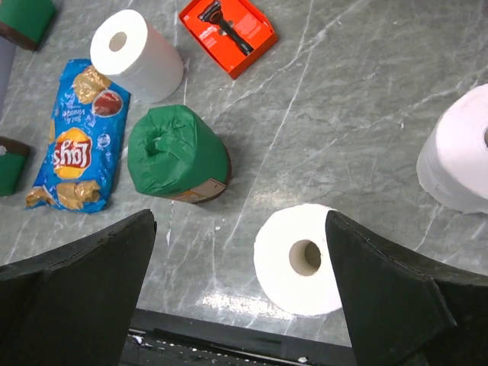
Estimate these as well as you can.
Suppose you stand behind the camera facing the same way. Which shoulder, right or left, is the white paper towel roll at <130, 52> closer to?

Left.

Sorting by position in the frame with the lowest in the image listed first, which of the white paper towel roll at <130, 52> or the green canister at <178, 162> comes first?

The green canister.

